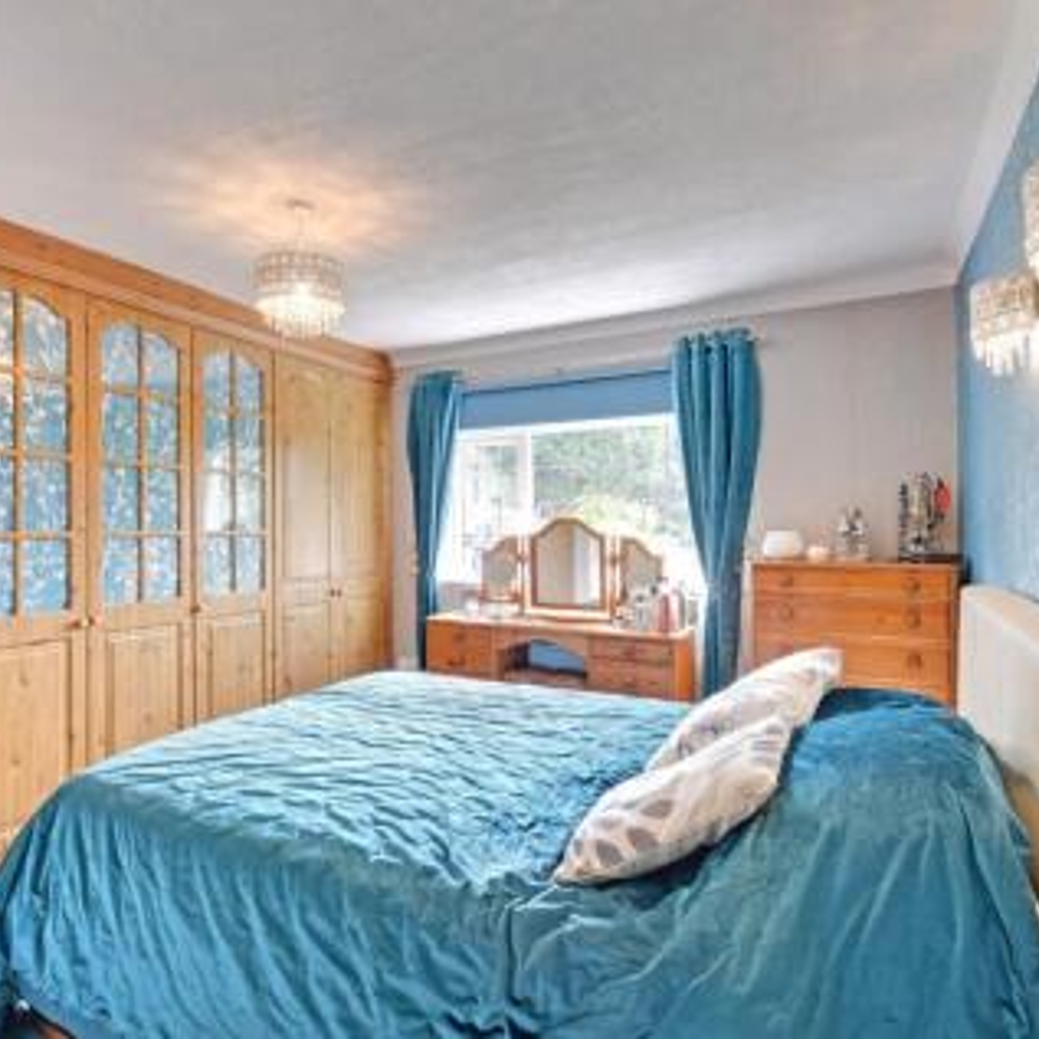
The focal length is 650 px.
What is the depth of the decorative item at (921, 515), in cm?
268.8
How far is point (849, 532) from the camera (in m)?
2.761
